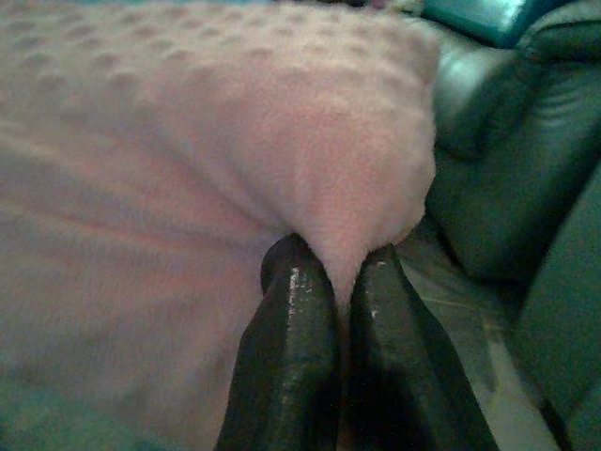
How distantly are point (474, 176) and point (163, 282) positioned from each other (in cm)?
82.2

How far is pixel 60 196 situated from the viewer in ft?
0.329

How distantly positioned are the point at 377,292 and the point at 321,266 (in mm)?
11

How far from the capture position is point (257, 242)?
0.099 metres

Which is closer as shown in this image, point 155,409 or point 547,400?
point 155,409

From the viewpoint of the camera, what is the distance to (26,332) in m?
0.089

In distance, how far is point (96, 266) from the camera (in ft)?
0.314

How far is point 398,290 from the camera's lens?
6.6cm

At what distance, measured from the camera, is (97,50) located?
0.118 meters

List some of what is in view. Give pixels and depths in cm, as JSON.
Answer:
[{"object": "pillow", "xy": [234, 141], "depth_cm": 9.2}]

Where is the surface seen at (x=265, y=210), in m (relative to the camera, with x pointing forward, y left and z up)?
(0.091, 0.009, 0.003)

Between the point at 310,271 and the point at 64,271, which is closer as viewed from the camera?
the point at 310,271

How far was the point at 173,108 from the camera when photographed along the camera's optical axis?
0.327ft

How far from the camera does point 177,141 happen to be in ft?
0.327

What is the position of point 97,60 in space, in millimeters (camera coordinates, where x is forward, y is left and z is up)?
(114, 62, 49)

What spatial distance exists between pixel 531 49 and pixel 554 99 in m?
0.094

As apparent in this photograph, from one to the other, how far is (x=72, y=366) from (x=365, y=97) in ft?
0.313

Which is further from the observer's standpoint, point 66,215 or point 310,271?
point 66,215
